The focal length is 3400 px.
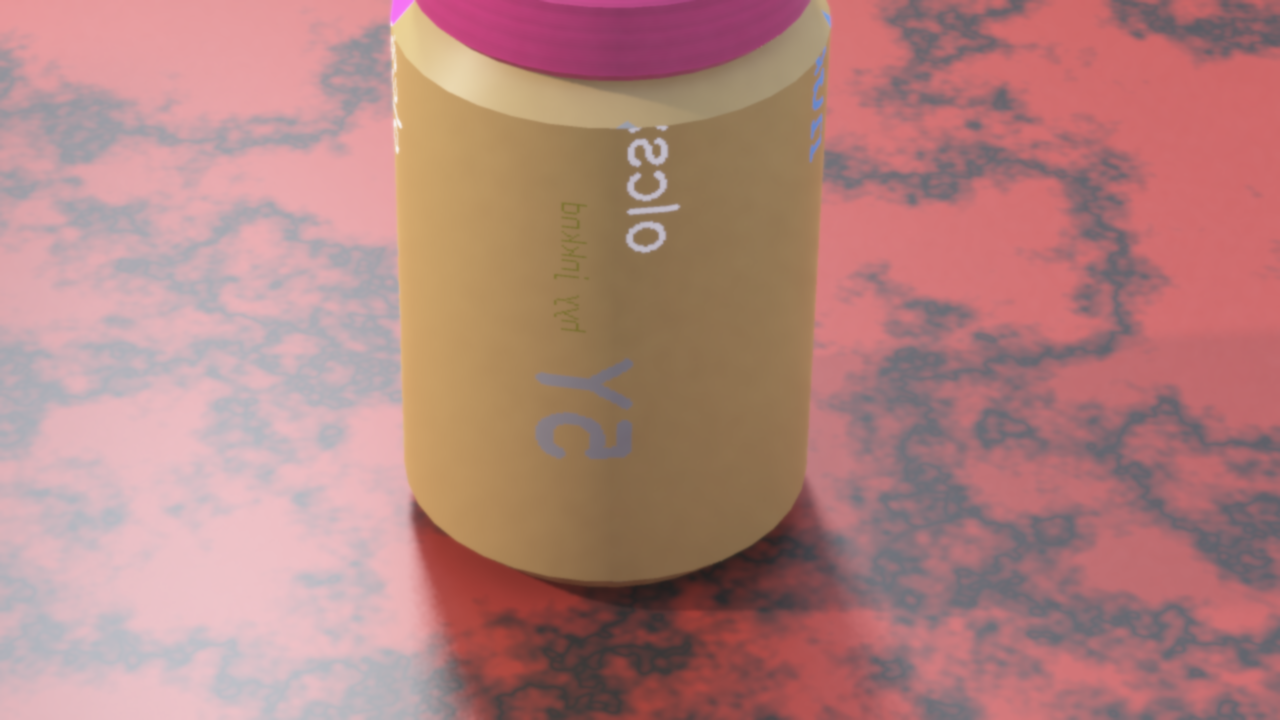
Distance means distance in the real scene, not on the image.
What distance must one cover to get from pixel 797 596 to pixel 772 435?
0.027 metres

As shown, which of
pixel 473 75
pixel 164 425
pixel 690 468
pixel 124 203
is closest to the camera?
pixel 473 75

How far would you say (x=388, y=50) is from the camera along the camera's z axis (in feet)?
2.200

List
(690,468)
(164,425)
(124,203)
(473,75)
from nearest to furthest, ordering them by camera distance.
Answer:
(473,75) < (690,468) < (164,425) < (124,203)

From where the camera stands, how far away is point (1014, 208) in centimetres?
62.7

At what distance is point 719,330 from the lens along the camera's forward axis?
505 millimetres

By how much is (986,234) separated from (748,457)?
0.113 meters

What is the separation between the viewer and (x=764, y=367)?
1.693ft

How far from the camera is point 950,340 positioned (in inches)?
23.31

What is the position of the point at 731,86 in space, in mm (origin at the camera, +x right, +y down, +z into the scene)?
(13, -39, 484)

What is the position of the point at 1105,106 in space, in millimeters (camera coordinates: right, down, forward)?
(90, -49, 657)

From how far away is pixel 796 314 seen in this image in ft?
1.702

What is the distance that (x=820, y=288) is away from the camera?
1.984ft

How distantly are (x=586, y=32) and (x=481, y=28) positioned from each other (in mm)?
16

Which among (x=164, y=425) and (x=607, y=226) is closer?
(x=607, y=226)

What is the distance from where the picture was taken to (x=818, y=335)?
1.944 feet

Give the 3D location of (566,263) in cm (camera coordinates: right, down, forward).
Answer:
(-1.1, -1.4, 49.3)

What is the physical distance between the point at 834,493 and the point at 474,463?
0.067 m

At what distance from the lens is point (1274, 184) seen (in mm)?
635

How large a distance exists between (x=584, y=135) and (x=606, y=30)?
0.053ft

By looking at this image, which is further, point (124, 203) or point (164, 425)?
point (124, 203)

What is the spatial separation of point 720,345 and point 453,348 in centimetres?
4.1

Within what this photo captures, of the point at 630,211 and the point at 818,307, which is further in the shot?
the point at 818,307
